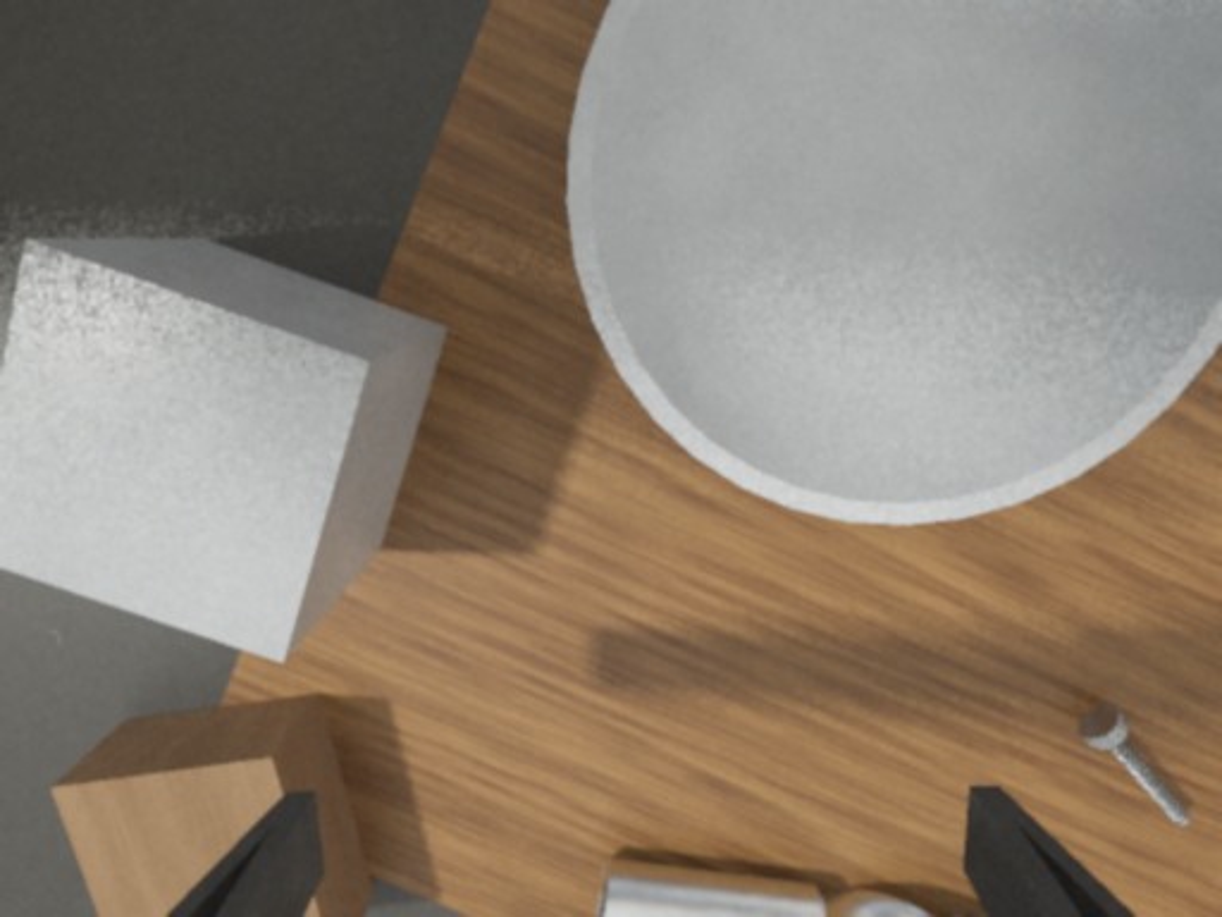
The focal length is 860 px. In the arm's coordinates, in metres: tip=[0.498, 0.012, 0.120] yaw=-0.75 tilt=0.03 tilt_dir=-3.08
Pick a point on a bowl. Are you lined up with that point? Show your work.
Bowl: pixel (903, 237)
Going straight down, the gripper lands at: (641, 645)
Gap right in the image ≈ 0.039 m
Gap up in the image ≈ 0.068 m
Image right, in the arm's axes = (cos(yaw), sin(yaw)) = (cos(-0.75), sin(-0.75)) = (0.732, -0.682)
Image up, in the arm's axes = (-sin(yaw), cos(yaw)) = (0.682, 0.732)
Move = gap right * image right + gap up * image up = 0.039 * (0.732, -0.682) + 0.068 * (0.682, 0.732) = (0.075, 0.023) m
Target = tip + move = (0.498, 0.012) + (0.075, 0.023) = (0.573, 0.035) m
Distance to move = sqrt(0.075^2 + 0.023^2) = 0.078 m
Lined up (within 0.02 m)? 0.078 >= 0.02, so no
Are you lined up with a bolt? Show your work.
Bolt: pixel (1111, 734)
Going straight down, the gripper lands at: (641, 645)
Gap right in the image ≈ 0.077 m
Gap up in the image ≈ -0.012 m
Image right, in the arm's axes = (cos(yaw), sin(yaw)) = (cos(-0.75), sin(-0.75)) = (0.732, -0.682)
Image up, in the arm's axes = (-sin(yaw), cos(yaw)) = (0.682, 0.732)
Move = gap right * image right + gap up * image up = 0.077 * (0.732, -0.682) + (-0.012) * (0.682, 0.732) = (0.048, -0.061) m
Target = tip + move = (0.498, 0.012) + (0.048, -0.061) = (0.546, -0.049) m
Distance to move = sqrt(0.048^2 + (-0.061)^2) = 0.078 m
Lined up (within 0.02 m)? 0.078 >= 0.02, so no
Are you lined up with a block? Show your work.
Block: pixel (201, 433)
Going straight down, the gripper lands at: (641, 645)
Gap right in the image ≈ -0.051 m
Gap up in the image ≈ 0.047 m
Image right, in the arm's axes = (cos(yaw), sin(yaw)) = (cos(-0.75), sin(-0.75)) = (0.732, -0.682)
Image up, in the arm's axes = (-sin(yaw), cos(yaw)) = (0.682, 0.732)
Move = gap right * image right + gap up * image up = -0.051 * (0.732, -0.682) + 0.047 * (0.682, 0.732) = (-0.005, 0.069) m
Target = tip + move = (0.498, 0.012) + (-0.005, 0.069) = (0.493, 0.081) m
Distance to move = sqrt((-0.005)^2 + 0.069^2) = 0.069 m
Lined up (within 0.02 m)? 0.069 >= 0.02, so no
